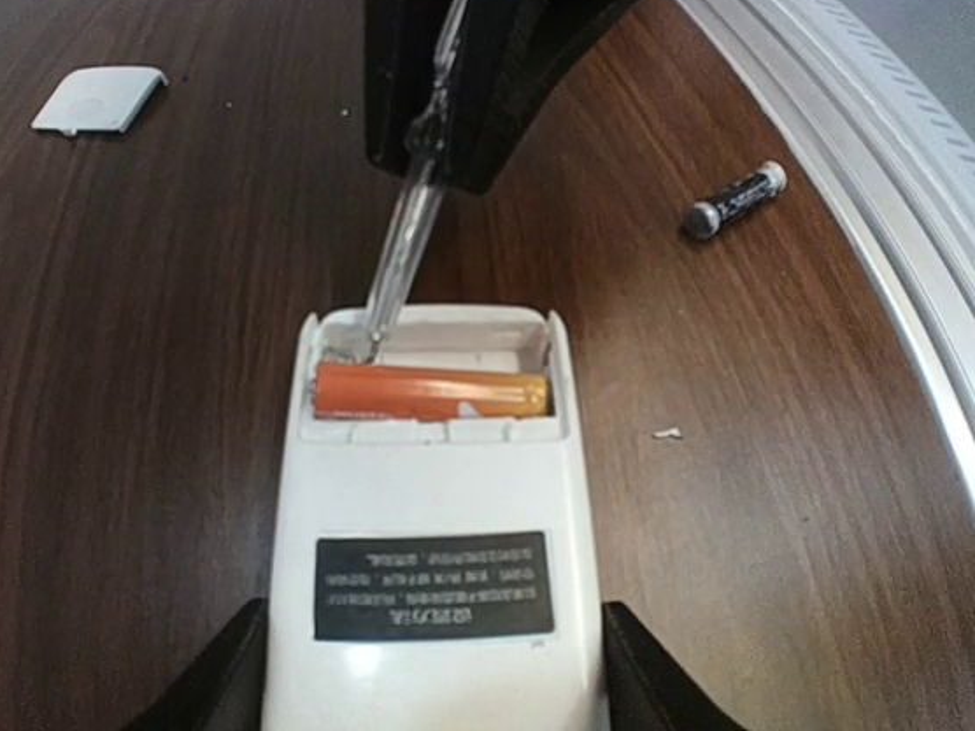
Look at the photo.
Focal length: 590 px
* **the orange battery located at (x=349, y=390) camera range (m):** 0.105
